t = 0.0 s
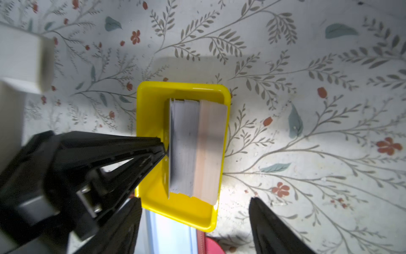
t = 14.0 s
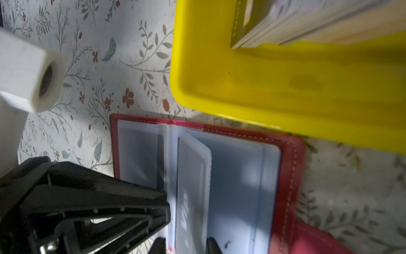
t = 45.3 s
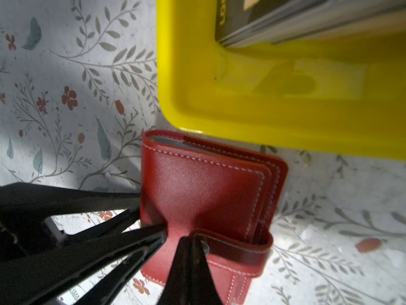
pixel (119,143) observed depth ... 4.8 inches
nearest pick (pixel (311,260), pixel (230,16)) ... Pixel (230,16)
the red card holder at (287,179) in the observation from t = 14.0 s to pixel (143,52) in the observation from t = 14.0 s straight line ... 5.3 inches
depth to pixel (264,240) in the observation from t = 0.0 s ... 3.2 inches
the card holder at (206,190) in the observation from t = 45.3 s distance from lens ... 3.4 inches
